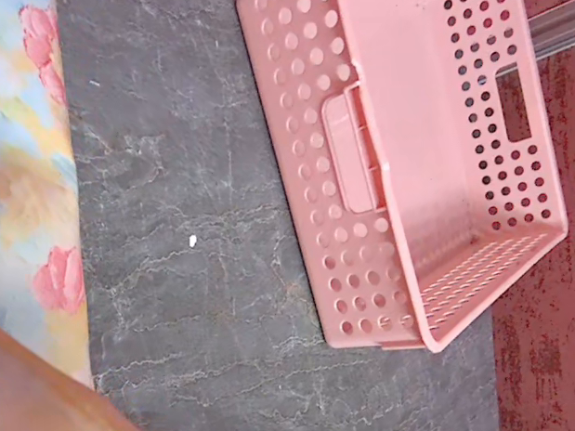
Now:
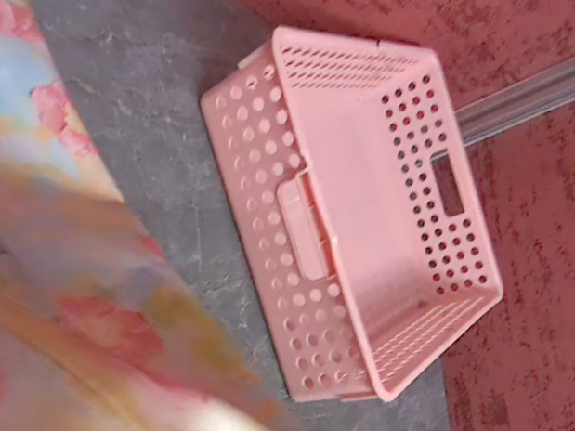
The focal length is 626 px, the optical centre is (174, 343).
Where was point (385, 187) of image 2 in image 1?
[442, 106]
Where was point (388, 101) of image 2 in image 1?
[452, 7]
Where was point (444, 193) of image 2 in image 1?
[508, 115]
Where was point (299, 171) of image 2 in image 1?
[349, 85]
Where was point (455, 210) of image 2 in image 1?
[520, 135]
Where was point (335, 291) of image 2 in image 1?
[383, 225]
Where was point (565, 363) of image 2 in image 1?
out of view
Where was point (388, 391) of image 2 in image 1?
[437, 340]
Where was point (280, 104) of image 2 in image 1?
[329, 4]
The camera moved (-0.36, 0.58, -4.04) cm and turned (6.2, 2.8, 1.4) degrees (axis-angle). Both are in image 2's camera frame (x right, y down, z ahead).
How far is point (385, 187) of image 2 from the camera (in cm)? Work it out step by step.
Match in image 1: (442, 106)
Lens distortion: small, but non-square pixels can throw off triangulation
Depth by eye ≈ 69.3 cm
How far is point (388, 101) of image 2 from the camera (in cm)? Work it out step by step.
Match in image 1: (452, 7)
Lens distortion: small, but non-square pixels can throw off triangulation
Depth by eye ≈ 68.8 cm
